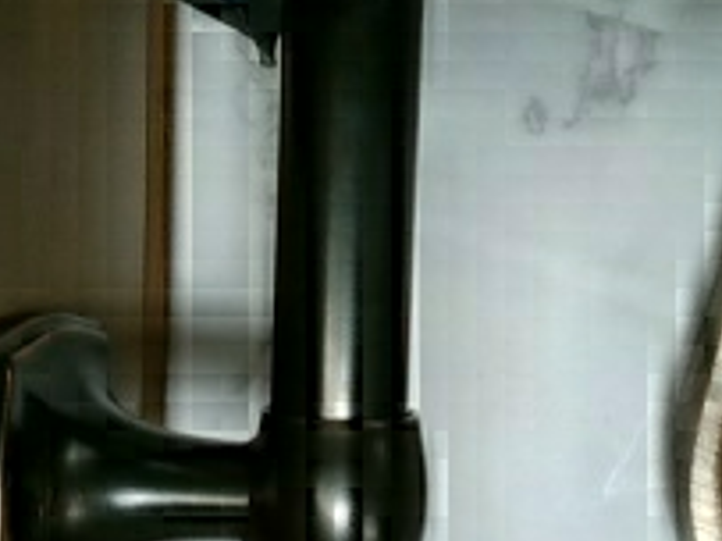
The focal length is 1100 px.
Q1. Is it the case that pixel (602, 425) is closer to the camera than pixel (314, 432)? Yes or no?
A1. no

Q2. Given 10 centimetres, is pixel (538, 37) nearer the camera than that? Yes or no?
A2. no

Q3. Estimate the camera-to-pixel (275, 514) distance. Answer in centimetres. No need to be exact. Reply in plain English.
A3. The camera is separated from pixel (275, 514) by 16 centimetres.

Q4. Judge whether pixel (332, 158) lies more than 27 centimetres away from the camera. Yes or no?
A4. no

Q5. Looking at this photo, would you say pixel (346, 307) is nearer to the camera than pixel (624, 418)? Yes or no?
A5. yes

